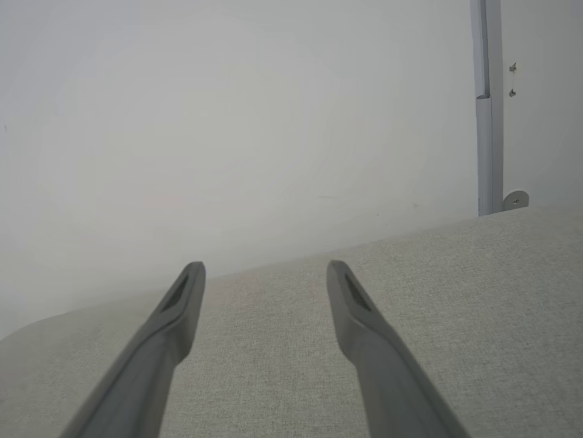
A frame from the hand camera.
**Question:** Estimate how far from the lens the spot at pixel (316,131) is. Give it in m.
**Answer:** 0.505 metres

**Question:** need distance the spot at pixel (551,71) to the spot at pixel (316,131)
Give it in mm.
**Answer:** 403 millimetres

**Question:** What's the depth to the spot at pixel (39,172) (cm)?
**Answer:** 53.7 centimetres

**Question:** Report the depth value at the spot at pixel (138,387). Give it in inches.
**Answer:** 2.5 inches

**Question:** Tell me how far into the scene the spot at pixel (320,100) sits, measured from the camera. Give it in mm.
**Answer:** 483 millimetres

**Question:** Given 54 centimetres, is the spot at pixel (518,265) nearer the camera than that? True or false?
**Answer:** true

